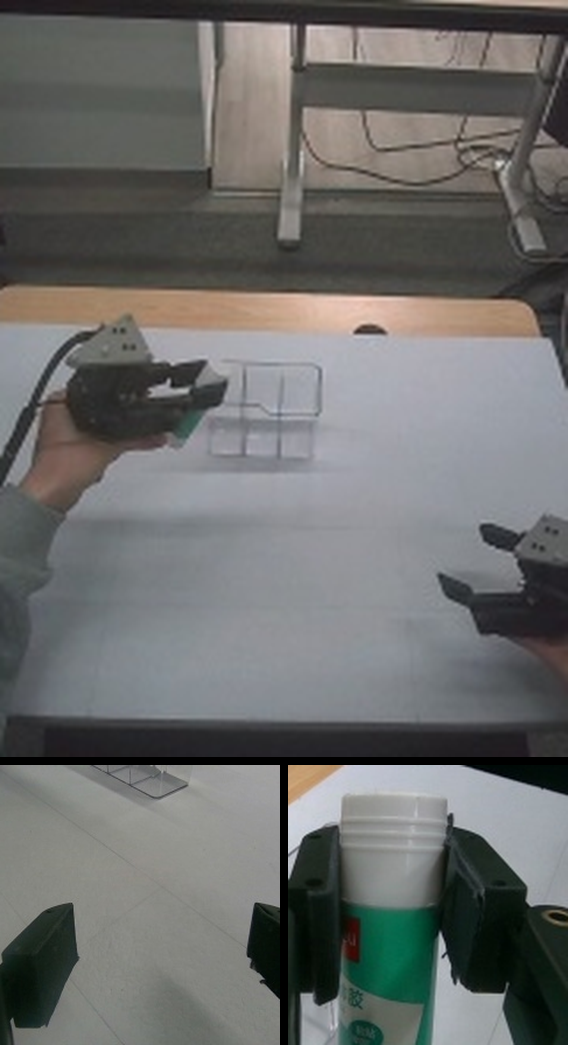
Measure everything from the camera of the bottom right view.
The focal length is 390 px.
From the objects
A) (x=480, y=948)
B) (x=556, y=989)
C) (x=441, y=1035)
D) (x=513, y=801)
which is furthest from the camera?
(x=513, y=801)

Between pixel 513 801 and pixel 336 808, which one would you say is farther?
pixel 513 801

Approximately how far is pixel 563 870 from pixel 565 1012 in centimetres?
37.1

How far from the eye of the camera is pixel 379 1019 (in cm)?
10.2

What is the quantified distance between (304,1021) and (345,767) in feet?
1.208

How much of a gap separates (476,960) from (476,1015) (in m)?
0.204

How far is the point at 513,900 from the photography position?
3.39 inches

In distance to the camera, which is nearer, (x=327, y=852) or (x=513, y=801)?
(x=327, y=852)

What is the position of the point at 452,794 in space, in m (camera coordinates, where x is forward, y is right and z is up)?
(0.493, 0.028, 0.140)

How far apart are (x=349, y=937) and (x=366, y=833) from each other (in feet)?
0.092

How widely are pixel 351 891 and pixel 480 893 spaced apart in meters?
0.034

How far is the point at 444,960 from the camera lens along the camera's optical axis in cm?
31.2

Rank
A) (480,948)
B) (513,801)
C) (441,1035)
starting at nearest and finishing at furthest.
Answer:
(480,948) < (441,1035) < (513,801)

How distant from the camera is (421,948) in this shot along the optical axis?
103 millimetres

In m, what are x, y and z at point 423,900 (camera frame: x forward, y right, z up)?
(0.101, -0.002, 0.001)

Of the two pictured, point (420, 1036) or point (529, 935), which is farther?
point (420, 1036)

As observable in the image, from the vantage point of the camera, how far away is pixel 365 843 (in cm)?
9.6

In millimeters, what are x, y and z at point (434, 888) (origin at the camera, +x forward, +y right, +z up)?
(102, 1, 4)

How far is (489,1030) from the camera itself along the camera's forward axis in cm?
27.7

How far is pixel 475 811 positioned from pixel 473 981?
1.319 ft

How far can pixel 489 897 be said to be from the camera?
0.276 ft

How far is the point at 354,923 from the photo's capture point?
100 mm

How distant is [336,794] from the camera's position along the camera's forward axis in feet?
1.504
